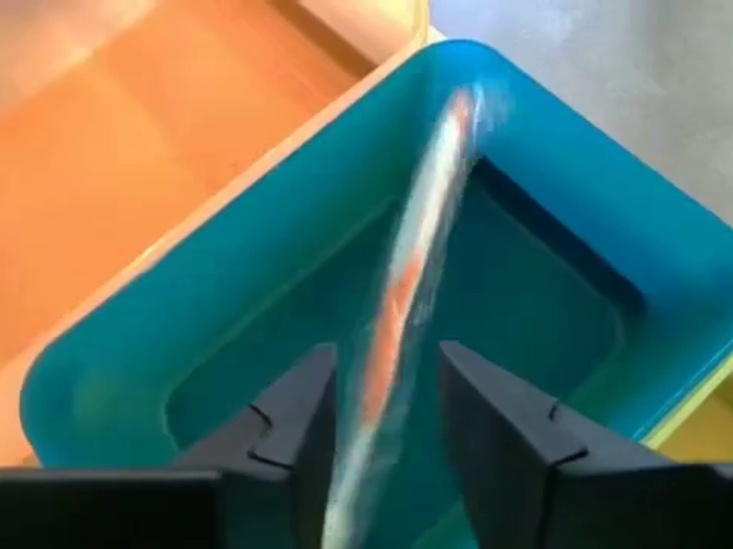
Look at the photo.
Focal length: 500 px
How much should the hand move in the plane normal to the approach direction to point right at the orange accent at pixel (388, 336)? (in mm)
3 right, 23 down
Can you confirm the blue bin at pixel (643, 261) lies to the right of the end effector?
yes
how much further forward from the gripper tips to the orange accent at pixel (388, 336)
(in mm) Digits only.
54
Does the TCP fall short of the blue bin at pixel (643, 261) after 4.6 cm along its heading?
yes
